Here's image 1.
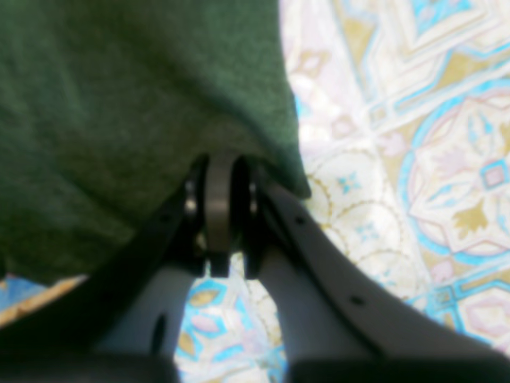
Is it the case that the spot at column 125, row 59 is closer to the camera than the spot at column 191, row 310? yes
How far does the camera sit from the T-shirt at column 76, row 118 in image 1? Looks like 138 mm.
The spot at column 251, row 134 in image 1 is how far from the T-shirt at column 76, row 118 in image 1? approx 88 mm
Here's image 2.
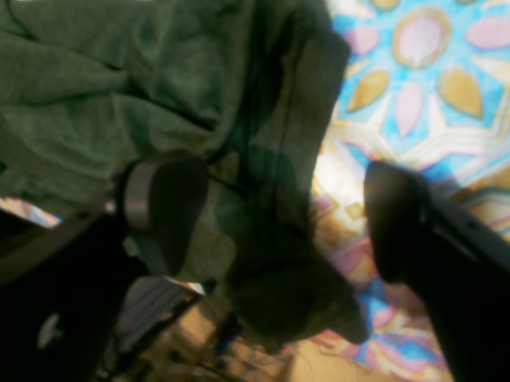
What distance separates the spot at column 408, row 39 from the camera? Looks like 88 mm.
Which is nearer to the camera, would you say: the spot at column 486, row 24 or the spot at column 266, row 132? Should be the spot at column 486, row 24.
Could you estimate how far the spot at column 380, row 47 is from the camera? About 92 mm from the camera.
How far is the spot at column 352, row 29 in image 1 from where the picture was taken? Somewhere near 139 mm.
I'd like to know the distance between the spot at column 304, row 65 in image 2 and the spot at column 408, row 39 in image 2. Around 33 mm, point to point.
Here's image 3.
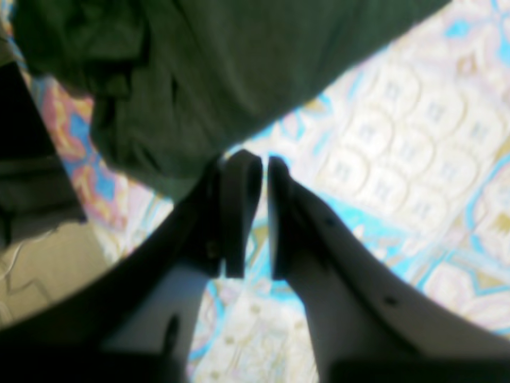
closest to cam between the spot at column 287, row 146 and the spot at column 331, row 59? the spot at column 331, row 59
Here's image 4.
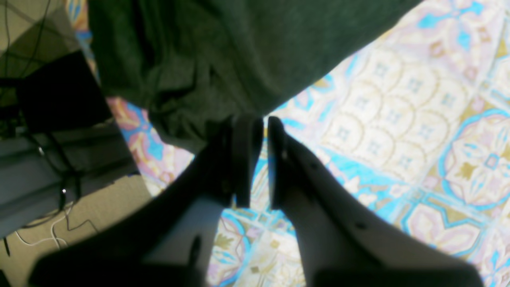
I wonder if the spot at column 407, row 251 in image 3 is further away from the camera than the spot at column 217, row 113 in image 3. yes
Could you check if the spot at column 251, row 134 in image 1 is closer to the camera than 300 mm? yes
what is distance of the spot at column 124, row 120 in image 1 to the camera 137 mm from the camera.
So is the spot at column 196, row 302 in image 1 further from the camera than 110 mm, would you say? yes
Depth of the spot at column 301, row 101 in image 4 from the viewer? 175 mm or so.
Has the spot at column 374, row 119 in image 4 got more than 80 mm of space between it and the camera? yes
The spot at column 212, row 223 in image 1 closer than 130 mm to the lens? yes
